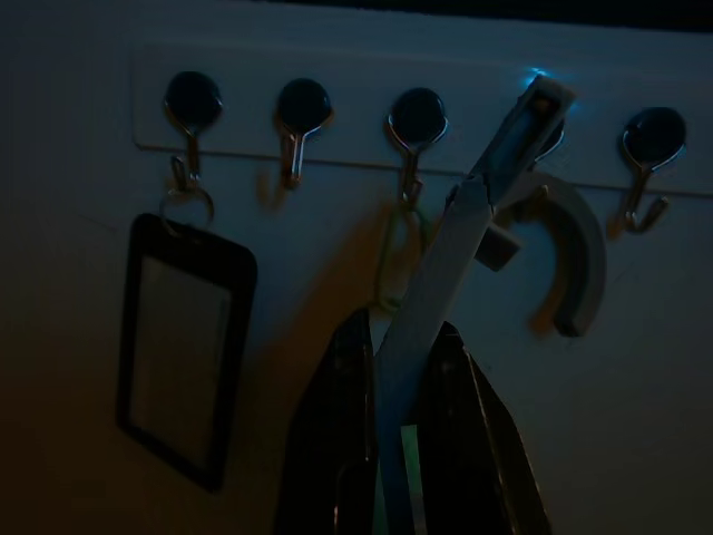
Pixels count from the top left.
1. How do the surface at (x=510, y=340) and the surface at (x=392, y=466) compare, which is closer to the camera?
the surface at (x=392, y=466)
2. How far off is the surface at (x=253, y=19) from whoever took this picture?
6.2 inches
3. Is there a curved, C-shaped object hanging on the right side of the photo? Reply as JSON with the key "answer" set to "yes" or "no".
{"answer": "yes"}
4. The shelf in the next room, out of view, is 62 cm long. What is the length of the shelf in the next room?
The shelf in the next room is 62 cm long.
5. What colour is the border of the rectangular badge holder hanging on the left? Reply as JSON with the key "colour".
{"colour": "black"}
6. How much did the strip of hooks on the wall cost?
Can't tell from the photo.
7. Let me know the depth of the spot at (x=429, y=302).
3.6 inches
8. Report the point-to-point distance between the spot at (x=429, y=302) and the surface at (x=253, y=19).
5.0 inches
